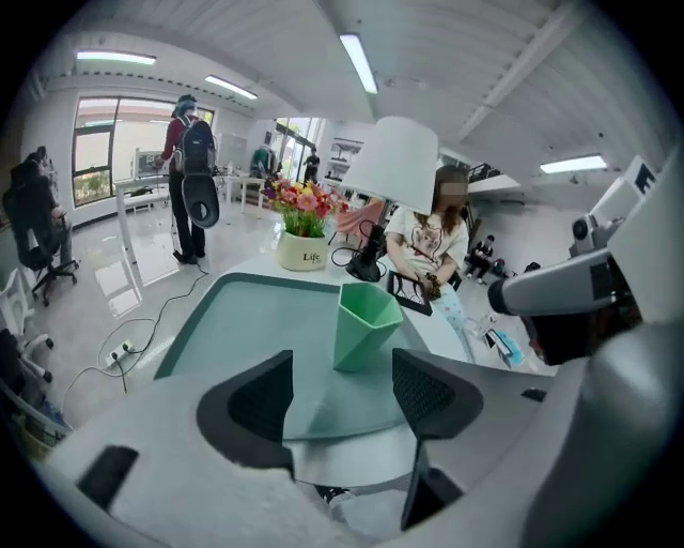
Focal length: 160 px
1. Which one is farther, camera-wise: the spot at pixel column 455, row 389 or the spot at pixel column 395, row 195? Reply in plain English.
Checking the spot at pixel column 455, row 389 against the spot at pixel column 395, row 195, the farther from the camera turns out to be the spot at pixel column 395, row 195.
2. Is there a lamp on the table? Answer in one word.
Yes
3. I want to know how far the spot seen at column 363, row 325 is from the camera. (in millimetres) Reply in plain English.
The camera sees the spot seen at column 363, row 325 at a depth of 127 mm.
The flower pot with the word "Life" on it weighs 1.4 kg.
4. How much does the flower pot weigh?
The flower pot weighs 1.4 kg.
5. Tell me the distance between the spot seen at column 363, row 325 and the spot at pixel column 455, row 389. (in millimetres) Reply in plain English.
Going straight from the spot seen at column 363, row 325 to the spot at pixel column 455, row 389 covers 89 mm.
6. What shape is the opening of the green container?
The green container's opening is a polygon with angular corners.
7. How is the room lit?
Brightly, by ceiling lights and windows
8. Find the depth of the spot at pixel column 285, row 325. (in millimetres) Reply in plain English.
The depth of the spot at pixel column 285, row 325 is 214 mm.
